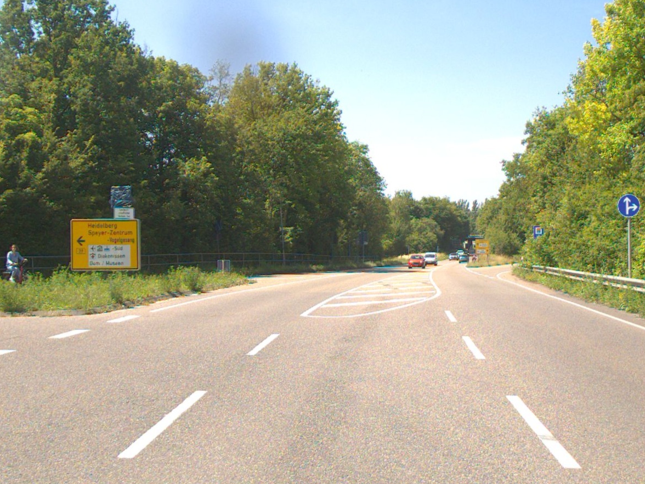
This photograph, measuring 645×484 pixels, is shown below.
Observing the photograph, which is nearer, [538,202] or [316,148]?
[538,202]

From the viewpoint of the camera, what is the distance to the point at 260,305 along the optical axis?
2212cm

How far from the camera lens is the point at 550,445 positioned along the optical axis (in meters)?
6.62

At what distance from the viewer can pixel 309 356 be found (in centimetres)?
1207

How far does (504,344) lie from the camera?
44.2 feet

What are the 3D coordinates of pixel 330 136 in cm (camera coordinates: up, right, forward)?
(805, 66, 7100)

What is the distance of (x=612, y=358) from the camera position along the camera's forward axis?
11.9 metres

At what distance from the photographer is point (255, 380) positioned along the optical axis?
9.88 m

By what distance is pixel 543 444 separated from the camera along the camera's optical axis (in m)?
6.62

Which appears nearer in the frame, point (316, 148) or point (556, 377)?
point (556, 377)

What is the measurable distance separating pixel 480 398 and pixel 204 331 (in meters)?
7.58

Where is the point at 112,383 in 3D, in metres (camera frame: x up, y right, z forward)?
(-1.45, -2.25, 9.73)

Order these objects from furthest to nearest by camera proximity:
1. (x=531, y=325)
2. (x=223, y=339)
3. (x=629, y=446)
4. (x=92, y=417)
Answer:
1. (x=531, y=325)
2. (x=223, y=339)
3. (x=92, y=417)
4. (x=629, y=446)

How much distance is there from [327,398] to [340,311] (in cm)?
1157

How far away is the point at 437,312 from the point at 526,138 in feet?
143

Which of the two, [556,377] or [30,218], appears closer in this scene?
[556,377]

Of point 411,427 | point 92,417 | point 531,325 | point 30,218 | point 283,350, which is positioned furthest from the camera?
point 30,218

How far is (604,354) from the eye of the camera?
40.1 ft

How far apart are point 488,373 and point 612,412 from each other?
249 centimetres

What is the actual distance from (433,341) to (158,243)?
39.7 m

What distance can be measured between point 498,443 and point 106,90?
1696 inches

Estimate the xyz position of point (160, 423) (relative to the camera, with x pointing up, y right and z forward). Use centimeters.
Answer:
(-144, -134, 748)

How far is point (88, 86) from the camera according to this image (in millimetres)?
45838
